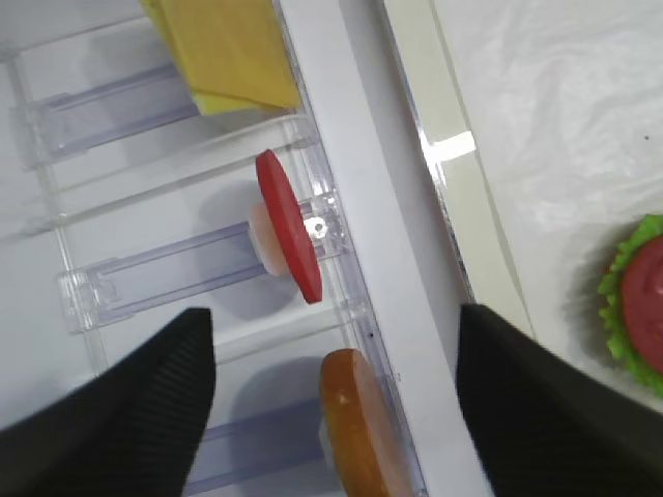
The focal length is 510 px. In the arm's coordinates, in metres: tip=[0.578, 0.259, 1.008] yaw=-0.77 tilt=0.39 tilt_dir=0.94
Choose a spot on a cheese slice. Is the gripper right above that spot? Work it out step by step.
Cheese slice: pixel (227, 53)
Spot straight below the gripper: (350, 272)
Gap right in the picture: about -0.059 m
Gap up in the picture: about 0.115 m
Picture right, in the arm's axes = (cos(yaw), sin(yaw)) = (cos(-0.77), sin(-0.77)) = (0.718, -0.696)
Picture up, in the arm's axes = (-sin(yaw), cos(yaw)) = (0.696, 0.718)
Move = gap right * picture right + gap up * picture up = -0.059 * (0.718, -0.696) + 0.115 * (0.696, 0.718) = (0.038, 0.124) m
Goal = tip + move = (0.578, 0.259) + (0.038, 0.124) = (0.616, 0.383) m
Distance to move = sqrt(0.038^2 + 0.124^2) = 0.130 m
Lined up (within 0.02 m)? 0.130 >= 0.02, so no
